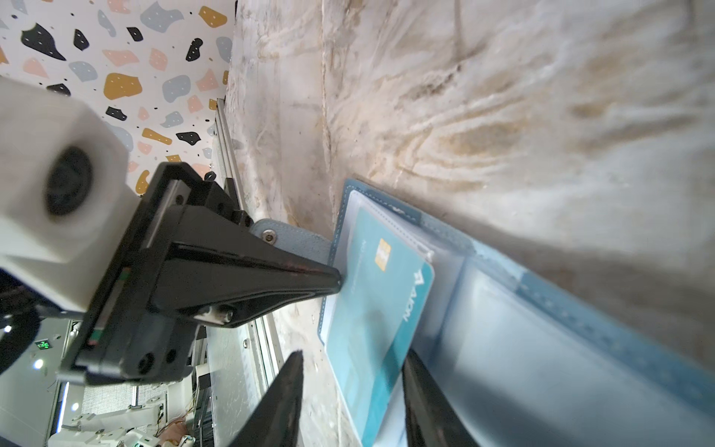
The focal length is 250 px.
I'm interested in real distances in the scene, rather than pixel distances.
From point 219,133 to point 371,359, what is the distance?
522 millimetres

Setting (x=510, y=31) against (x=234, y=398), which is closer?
(x=510, y=31)

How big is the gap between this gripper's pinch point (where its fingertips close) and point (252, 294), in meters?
0.055

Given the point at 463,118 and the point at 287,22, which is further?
the point at 287,22

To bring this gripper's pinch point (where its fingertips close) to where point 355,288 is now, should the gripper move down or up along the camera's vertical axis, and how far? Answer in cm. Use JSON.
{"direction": "up", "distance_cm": 2.0}

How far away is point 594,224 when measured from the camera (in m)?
0.063

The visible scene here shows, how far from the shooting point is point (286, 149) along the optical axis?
223mm

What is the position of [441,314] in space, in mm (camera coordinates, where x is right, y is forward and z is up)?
(31, 88, -31)

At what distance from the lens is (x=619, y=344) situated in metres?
0.056

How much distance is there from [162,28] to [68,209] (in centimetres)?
51.3

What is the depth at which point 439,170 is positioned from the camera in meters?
0.098

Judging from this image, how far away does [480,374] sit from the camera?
7.8 cm

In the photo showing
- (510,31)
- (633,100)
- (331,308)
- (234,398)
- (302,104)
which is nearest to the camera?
(633,100)

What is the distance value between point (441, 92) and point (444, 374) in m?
0.098

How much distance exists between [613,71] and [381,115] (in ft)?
0.269

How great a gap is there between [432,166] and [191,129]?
23.64 inches

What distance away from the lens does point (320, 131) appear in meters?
0.174

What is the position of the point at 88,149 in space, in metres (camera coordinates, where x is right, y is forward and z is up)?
(-0.072, 0.068, 0.018)

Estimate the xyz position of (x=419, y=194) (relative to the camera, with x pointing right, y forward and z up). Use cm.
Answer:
(2.8, 10.6, 1.0)

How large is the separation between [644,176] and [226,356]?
0.530m

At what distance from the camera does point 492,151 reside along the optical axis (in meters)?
0.082

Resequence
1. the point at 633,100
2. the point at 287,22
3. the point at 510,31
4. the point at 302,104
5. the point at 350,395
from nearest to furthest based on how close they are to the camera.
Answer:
the point at 633,100
the point at 510,31
the point at 350,395
the point at 302,104
the point at 287,22

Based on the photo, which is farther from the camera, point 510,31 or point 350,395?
point 350,395

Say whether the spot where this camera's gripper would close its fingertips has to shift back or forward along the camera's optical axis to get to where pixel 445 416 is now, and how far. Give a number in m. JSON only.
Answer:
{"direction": "back", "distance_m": 0.030}

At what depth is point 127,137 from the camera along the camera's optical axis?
1.647 ft

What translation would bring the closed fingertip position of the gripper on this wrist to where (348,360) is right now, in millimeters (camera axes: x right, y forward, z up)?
(-1, 29, -14)

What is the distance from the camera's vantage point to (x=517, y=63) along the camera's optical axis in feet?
0.250
